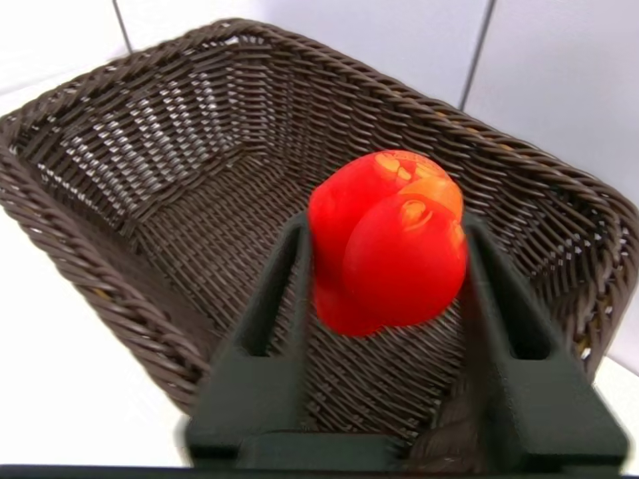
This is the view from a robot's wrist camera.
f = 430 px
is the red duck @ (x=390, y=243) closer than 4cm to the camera No.
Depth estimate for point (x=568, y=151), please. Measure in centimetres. 21.1
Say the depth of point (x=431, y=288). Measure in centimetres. 9.7
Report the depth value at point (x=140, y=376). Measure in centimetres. 24.9
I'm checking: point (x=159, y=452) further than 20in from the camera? No.
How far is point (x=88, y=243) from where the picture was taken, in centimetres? 18.5
